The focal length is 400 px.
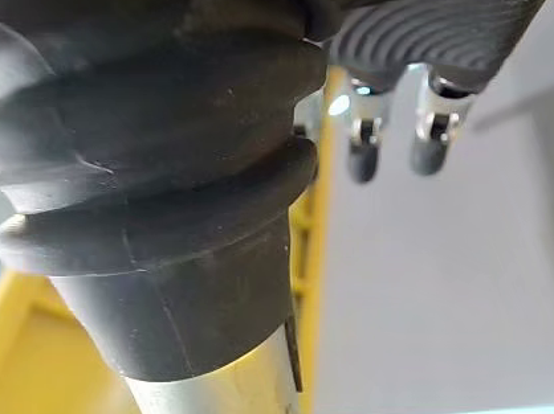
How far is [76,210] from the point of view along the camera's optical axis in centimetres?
6.5

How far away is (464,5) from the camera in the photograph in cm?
9.2

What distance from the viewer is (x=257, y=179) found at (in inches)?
2.68

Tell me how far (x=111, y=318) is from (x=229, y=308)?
0.021 metres

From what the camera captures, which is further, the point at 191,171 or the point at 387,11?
the point at 387,11

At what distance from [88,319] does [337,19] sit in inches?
2.86

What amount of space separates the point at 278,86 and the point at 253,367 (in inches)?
2.34

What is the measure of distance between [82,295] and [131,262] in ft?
0.059

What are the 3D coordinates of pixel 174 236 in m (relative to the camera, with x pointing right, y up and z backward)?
(-0.016, -0.005, -0.063)

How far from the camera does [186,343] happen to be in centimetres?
7.8

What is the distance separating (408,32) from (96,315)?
10.1 cm

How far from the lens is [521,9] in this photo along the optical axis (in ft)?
0.288

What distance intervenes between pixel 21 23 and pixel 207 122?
0.90 inches

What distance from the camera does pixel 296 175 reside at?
0.073m

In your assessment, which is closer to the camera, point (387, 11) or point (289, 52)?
point (289, 52)

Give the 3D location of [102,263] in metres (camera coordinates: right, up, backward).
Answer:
(-0.027, -0.009, -0.064)

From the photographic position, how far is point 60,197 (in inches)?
2.51

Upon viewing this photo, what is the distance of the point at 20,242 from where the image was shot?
66 mm

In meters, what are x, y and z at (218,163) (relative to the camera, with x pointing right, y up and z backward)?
(-0.009, 0.007, -0.063)

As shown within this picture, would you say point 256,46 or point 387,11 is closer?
point 256,46

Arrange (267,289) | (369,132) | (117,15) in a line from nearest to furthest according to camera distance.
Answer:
1. (117,15)
2. (267,289)
3. (369,132)

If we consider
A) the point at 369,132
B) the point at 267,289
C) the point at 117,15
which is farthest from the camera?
the point at 369,132

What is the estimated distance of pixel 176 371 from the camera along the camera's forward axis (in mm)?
82
